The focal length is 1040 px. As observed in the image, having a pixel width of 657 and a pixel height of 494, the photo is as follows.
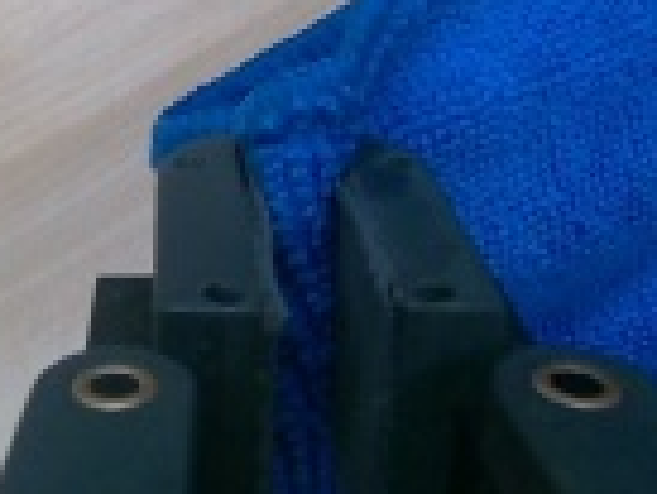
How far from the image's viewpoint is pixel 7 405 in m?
0.199

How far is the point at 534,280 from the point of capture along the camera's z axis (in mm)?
114

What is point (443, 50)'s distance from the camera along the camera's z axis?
11.0cm

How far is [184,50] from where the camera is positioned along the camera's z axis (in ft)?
0.817

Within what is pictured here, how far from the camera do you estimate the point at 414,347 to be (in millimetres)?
71

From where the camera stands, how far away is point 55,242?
21.9cm

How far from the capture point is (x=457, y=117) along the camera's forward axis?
0.358 feet

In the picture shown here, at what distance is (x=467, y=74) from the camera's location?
0.363 ft

